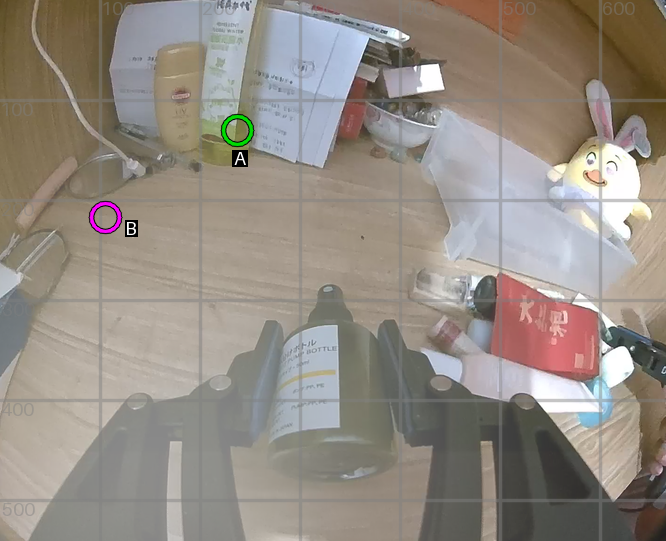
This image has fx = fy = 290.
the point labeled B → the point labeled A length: 136 millimetres.
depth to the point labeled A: 224 millimetres.
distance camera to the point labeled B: 166 millimetres.
